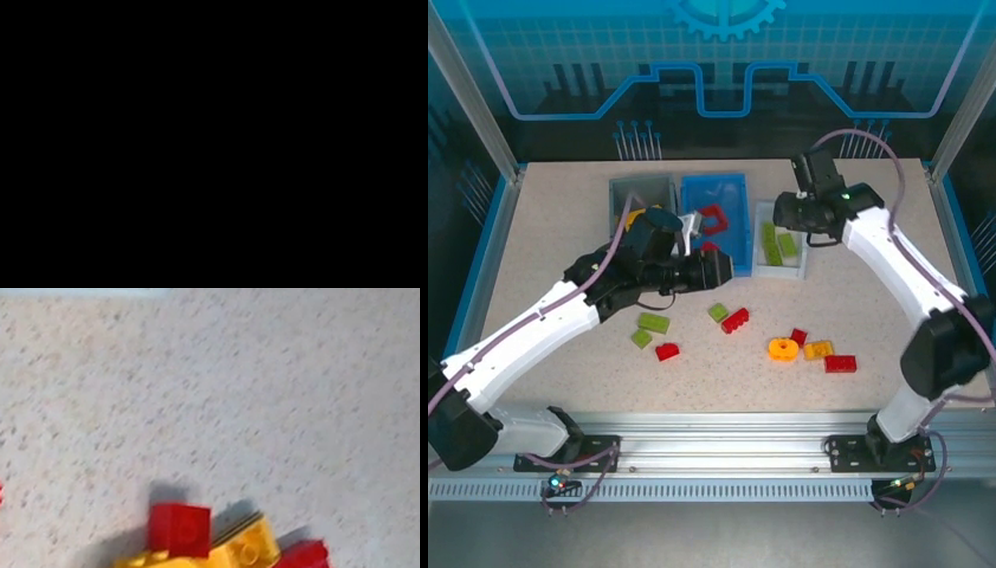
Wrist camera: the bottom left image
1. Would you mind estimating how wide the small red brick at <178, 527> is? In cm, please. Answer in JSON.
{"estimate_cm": 3.8}
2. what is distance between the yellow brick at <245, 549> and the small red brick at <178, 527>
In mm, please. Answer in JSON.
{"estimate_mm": 55}
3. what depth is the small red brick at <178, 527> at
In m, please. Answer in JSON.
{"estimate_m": 0.366}
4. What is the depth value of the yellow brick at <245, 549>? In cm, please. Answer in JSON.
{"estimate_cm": 39.8}
